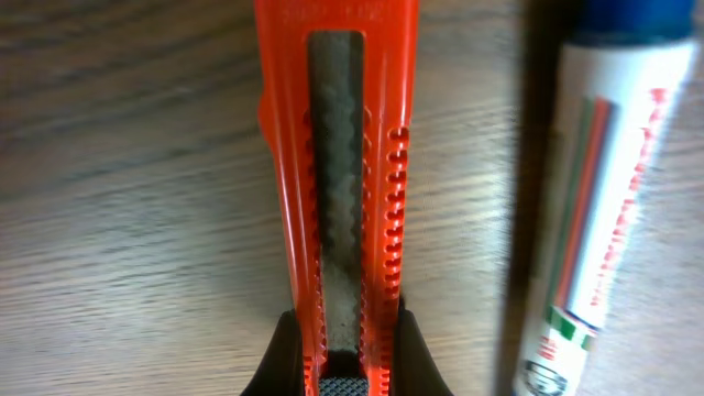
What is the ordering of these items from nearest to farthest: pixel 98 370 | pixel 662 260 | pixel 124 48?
pixel 124 48 < pixel 662 260 < pixel 98 370

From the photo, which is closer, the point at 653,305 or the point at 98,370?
the point at 653,305

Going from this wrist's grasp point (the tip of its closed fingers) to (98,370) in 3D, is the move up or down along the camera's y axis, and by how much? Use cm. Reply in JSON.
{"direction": "down", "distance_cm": 2.3}

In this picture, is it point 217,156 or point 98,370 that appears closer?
point 217,156

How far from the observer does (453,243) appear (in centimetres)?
8.5

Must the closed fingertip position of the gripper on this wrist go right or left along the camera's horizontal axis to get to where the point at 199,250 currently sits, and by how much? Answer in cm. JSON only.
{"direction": "left", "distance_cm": 3.7}

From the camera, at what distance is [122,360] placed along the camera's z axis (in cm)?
11.5

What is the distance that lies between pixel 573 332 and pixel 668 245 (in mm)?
32

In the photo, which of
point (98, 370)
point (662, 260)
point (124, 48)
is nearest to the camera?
point (124, 48)

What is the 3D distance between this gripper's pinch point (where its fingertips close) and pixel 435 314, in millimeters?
24

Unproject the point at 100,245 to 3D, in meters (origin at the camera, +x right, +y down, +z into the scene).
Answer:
(-0.063, 0.012, 0.090)

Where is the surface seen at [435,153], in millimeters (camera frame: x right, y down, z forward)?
(18, -9, 74)

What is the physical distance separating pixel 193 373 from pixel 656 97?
0.447 ft

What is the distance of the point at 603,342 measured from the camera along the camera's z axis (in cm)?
10.1

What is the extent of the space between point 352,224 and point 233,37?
41 mm

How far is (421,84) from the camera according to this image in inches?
2.62

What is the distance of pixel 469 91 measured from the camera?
6.7 cm

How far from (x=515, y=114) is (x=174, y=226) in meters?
0.080

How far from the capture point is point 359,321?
0.085 metres

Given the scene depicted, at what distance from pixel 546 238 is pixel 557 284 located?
1.0 centimetres

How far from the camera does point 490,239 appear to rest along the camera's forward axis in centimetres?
8.4

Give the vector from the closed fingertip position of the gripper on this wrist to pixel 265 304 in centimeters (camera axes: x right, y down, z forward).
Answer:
(-2.3, -0.5, 0.3)

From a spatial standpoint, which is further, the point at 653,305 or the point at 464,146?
the point at 653,305

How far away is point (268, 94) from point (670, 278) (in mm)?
104

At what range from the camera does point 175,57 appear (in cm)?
6.5

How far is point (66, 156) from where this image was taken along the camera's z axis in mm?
77

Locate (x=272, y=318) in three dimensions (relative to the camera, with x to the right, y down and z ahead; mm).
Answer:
(-22, 34, 101)
